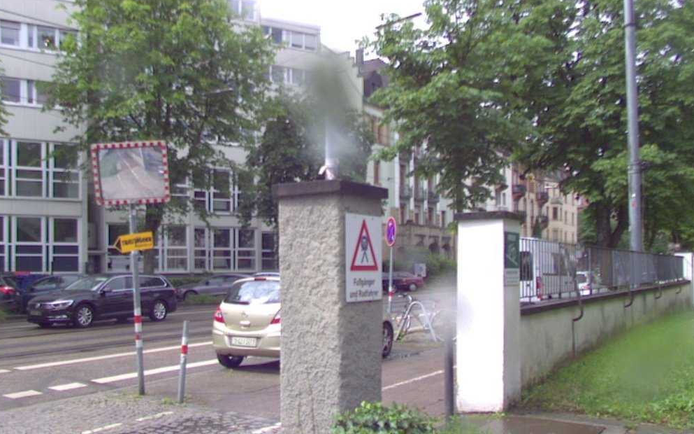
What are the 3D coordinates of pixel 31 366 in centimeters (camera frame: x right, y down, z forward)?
(-524, 240, 1098)

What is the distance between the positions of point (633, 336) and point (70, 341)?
11491mm

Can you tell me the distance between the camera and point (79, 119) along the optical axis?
104ft

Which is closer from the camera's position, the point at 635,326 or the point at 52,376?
the point at 52,376

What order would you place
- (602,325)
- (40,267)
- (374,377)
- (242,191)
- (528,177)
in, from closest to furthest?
(374,377) → (602,325) → (40,267) → (528,177) → (242,191)

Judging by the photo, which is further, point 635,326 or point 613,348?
point 635,326

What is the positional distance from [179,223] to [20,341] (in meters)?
27.4

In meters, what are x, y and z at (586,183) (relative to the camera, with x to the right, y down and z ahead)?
(9.33, -1.25, 28.82)

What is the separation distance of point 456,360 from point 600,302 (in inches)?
223

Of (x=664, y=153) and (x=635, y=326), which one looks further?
(x=664, y=153)

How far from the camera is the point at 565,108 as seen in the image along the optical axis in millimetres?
29133

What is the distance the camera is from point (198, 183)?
15.0 meters

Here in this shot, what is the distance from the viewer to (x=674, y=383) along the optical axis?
25.5ft

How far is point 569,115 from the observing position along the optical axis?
28.3 metres

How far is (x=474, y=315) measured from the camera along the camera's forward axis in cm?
679

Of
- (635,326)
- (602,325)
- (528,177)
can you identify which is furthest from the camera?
(528,177)

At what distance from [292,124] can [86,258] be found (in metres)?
13.1

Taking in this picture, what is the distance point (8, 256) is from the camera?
3285cm

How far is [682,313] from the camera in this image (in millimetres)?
19733

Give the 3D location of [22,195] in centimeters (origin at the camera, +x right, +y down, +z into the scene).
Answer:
(-1713, -113, 3534)

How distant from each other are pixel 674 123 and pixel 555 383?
25.8m

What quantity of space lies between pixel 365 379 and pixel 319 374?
3.20ft

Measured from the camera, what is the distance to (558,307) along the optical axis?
27.9ft
